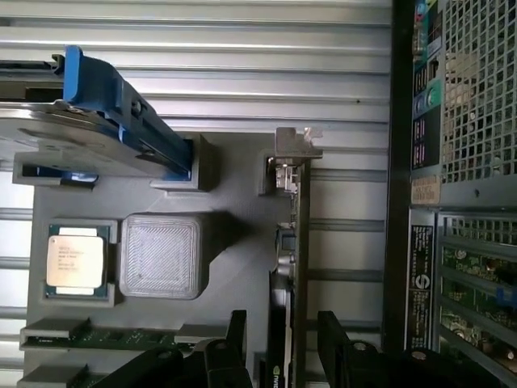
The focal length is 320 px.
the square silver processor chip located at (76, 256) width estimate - 0.042 m.
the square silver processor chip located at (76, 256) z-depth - 0.233 m.
